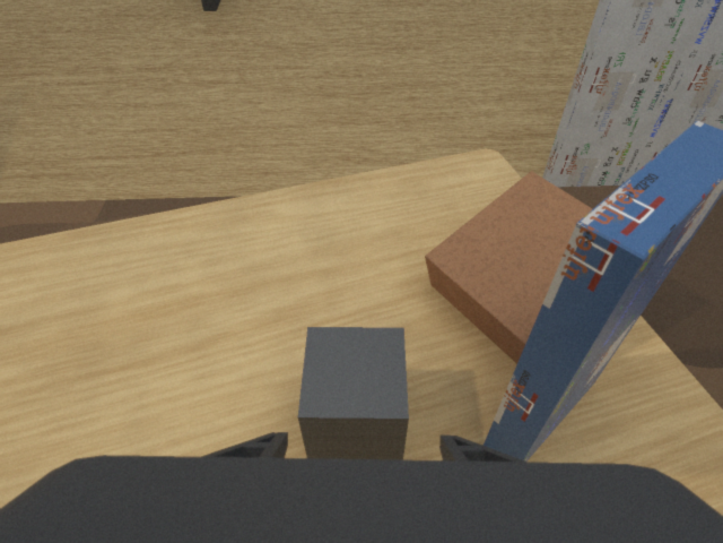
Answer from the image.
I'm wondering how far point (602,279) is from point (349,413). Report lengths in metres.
0.147
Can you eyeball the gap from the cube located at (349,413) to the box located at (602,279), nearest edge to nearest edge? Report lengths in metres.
0.049
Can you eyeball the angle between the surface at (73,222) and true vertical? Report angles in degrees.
90
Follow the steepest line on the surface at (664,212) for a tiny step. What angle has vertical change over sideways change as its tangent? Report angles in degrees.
0
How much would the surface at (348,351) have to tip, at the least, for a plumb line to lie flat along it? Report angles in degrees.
90
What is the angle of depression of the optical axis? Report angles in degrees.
48
